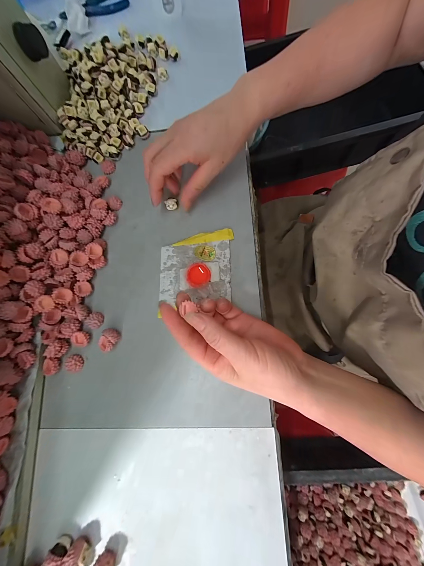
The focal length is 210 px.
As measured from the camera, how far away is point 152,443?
0.742ft

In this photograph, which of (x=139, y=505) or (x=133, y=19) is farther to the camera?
(x=133, y=19)

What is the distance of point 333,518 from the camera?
395mm

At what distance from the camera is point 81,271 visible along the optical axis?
25.7cm

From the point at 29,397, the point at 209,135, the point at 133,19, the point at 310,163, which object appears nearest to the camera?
the point at 209,135

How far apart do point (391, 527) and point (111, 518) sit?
56.4cm

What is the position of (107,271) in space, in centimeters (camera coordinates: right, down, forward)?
(-13.9, -1.5, 27.3)

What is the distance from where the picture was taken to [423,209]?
16.3cm

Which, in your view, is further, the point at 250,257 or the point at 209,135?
the point at 250,257

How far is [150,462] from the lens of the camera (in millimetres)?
222

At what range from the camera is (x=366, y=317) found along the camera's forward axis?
8.24 inches

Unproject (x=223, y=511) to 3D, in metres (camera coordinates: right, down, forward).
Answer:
(0.011, 0.233, 0.210)

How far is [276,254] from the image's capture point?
1.175 feet

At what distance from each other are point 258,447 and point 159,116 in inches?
19.04

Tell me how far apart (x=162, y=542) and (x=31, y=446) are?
6.78 inches

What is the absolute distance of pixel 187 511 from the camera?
21.1 centimetres

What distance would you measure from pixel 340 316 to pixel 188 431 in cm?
22.4

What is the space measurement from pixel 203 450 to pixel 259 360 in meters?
0.133

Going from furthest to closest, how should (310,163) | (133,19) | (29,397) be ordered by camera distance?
(310,163) → (133,19) → (29,397)

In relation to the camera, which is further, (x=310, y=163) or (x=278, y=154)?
(x=310, y=163)

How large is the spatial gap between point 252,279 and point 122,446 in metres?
0.240

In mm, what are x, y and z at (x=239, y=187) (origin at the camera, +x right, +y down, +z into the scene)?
(38, -133, 287)

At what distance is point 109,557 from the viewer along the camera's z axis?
7.94 inches
